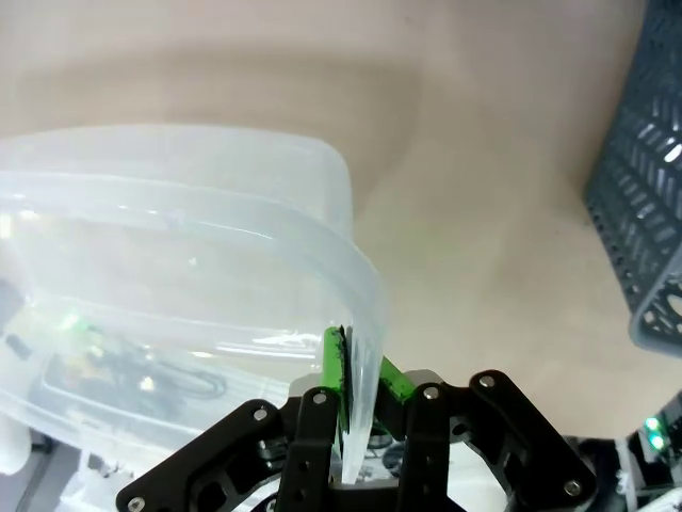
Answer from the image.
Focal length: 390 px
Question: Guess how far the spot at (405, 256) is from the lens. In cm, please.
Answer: 30.2 cm

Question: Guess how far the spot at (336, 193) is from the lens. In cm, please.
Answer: 27.1 cm

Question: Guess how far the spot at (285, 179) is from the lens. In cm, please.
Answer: 25.8 cm

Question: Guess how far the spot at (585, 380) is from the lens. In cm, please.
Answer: 35.6 cm

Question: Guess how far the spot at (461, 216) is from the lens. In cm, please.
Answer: 27.2 cm

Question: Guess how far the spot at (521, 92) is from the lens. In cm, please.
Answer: 21.0 cm

